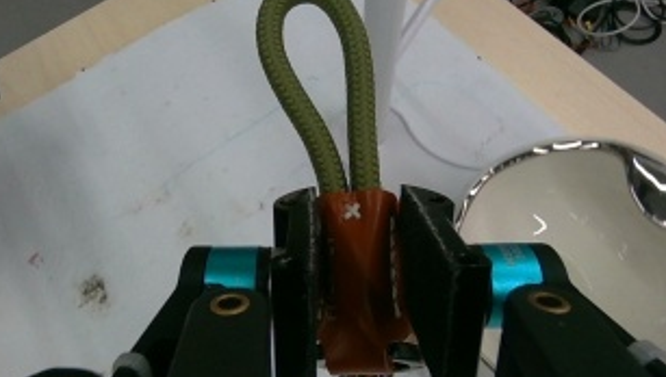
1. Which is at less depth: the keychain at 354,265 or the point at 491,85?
The keychain at 354,265.
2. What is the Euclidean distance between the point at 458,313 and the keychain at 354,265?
0.028 m.
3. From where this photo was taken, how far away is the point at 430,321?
0.086 m.
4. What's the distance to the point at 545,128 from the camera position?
0.357 m.
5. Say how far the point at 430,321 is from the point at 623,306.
0.230 m.
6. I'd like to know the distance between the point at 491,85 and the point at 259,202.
0.201 m.
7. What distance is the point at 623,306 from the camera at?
0.262 m.
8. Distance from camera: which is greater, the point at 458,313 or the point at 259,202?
The point at 259,202.
